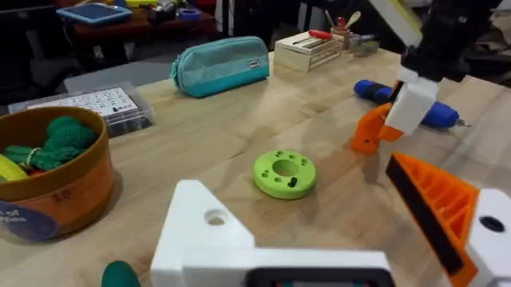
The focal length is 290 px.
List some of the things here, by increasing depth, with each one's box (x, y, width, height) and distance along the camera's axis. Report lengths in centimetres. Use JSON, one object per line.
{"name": "brown bowl", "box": [0, 107, 113, 134], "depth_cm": 29.5}
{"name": "green round disc", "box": [253, 150, 63, 49], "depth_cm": 42.2}
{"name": "blue screwdriver", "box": [354, 80, 116, 48], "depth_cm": 54.1}
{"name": "teal pencil case", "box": [170, 37, 99, 61], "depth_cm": 59.0}
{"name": "wooden box", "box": [274, 32, 69, 40], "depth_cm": 74.0}
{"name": "blue tablet", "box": [57, 3, 76, 23], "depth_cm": 122.5}
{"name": "blue tape roll", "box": [178, 9, 22, 11], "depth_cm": 144.1}

